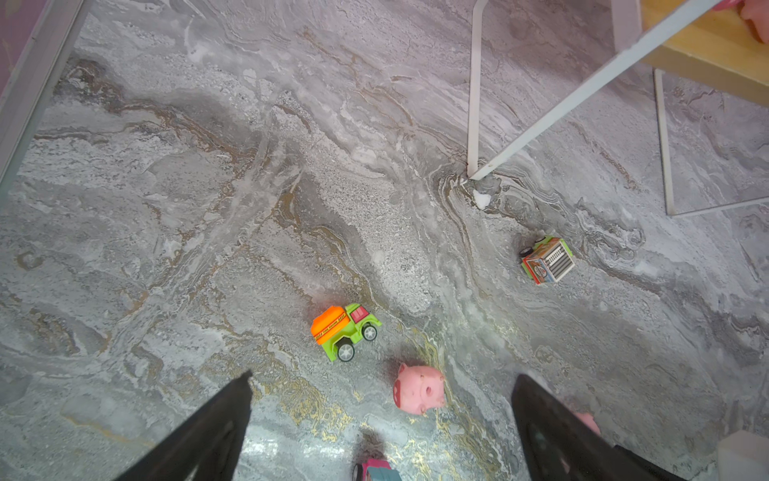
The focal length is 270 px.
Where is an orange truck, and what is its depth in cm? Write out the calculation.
Position in the image: (343, 326)
Opposite edges: (323, 348), (365, 310)
Size in the image = √((365 - 323)² + (348 - 310)²) = 57 px
Physical size ≈ 4.1 cm
Distance = focal length × physical size / size in the image = 270 × 4.1 / 57 = 19.4 cm
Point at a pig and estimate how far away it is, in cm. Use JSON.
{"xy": [417, 389], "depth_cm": 21.0}
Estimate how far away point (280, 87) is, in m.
0.255
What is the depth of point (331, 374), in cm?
22.5
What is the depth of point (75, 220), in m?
0.201
